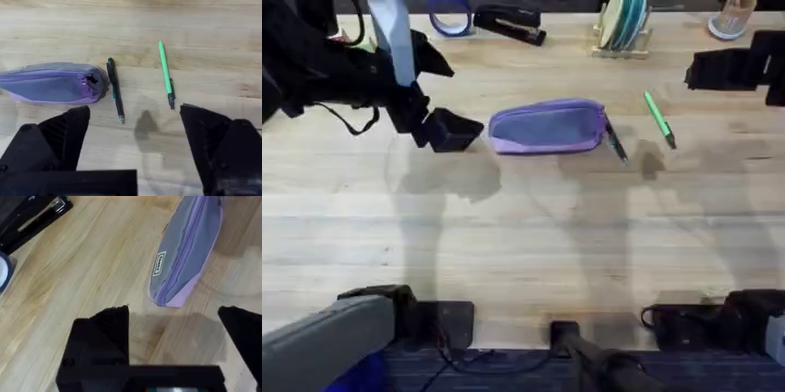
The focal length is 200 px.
1. Looking at this photo, would you say the bag at (187, 248) is nearer to the camera than point (53, 267)? (Y/N)
Y
2. Determine the distance from point (184, 267) to the bag at (187, 248). I need it in centimetres. Number only.
2.6
3. Find the distance between the stapler at (29, 223) and point (166, 334). I need it in centimetres. Number only.
35.2
4. Checking: how far is the stapler at (29, 223) from my camera right now, in centimetres? Number only.
40.9
5. Which is nearer to us in this shot, point (184, 267) or point (54, 376)?
point (184, 267)
